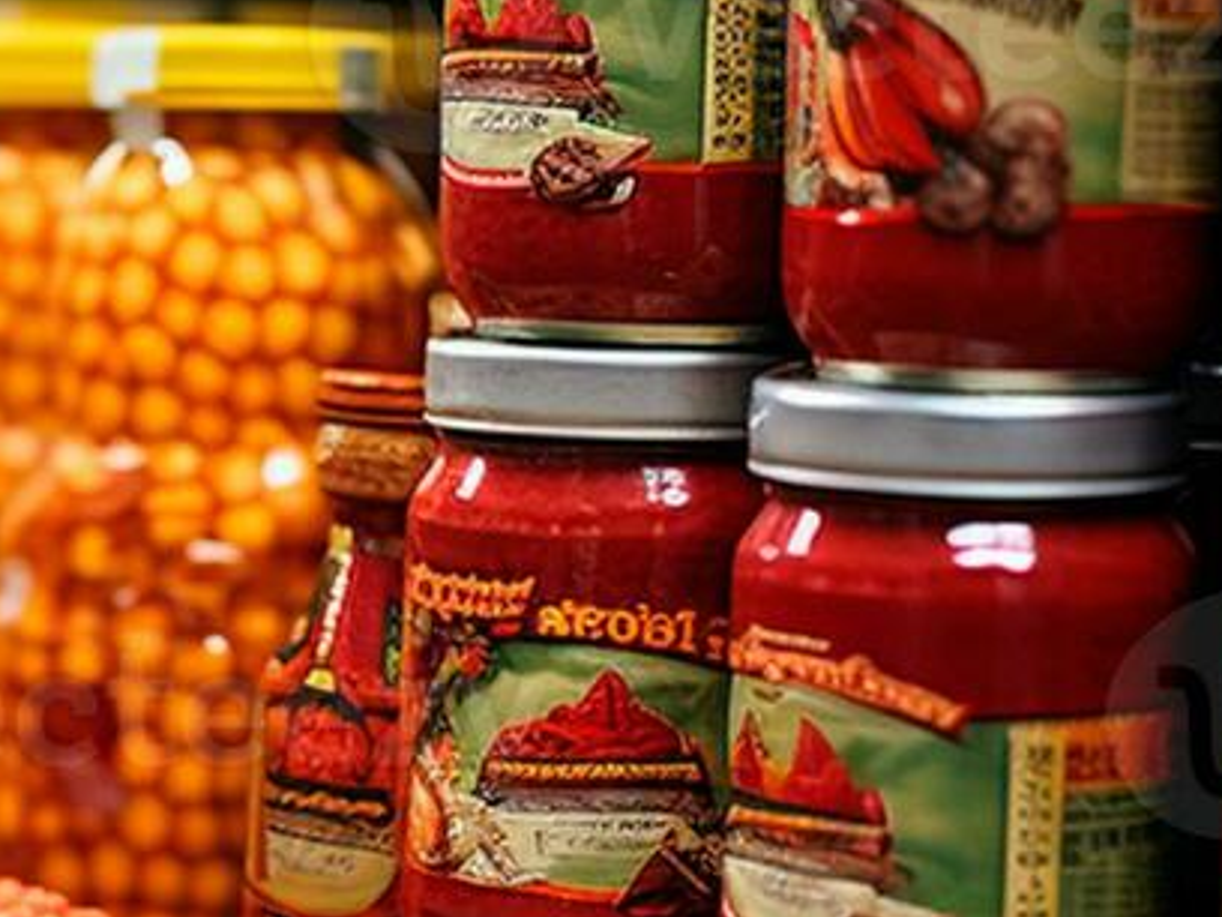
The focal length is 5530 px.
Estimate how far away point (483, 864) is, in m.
1.026
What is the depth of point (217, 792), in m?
1.178
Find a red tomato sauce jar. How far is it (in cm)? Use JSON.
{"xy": [1013, 13], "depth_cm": 92.8}
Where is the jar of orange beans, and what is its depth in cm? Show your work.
Location: (190, 457)
Opposite edges: (91, 897), (280, 25)
Span in pixels = sqrt((280 - 91)^2 + (897 - 25)^2) = 892 px
Actual span: about 19.2 cm
Distance from the camera = focal length * actual span / span in pixels = 5530 * 19.2 / 892 = 119.0 cm
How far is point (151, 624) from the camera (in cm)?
118.4
